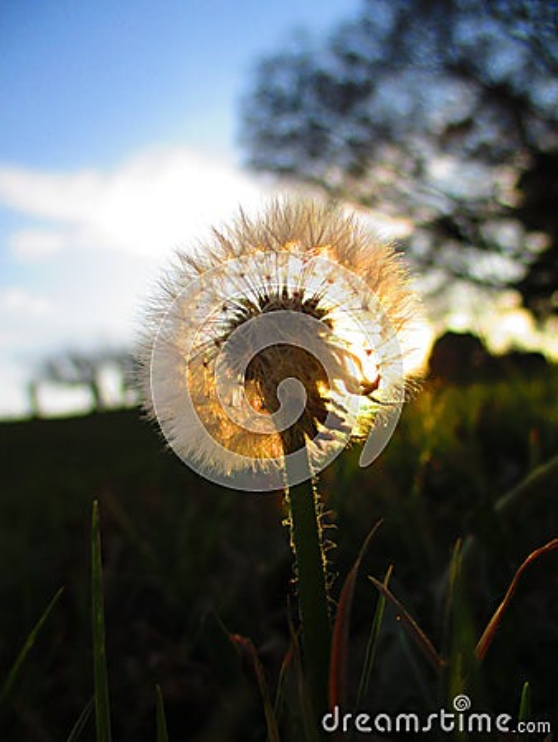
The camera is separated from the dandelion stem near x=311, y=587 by 6.7 inches.
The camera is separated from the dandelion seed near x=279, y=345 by 7.0 inches.
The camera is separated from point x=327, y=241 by 7.2 inches.
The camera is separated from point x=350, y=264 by 7.2 inches.
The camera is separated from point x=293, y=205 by 7.2 inches.
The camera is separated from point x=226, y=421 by 7.5 inches.
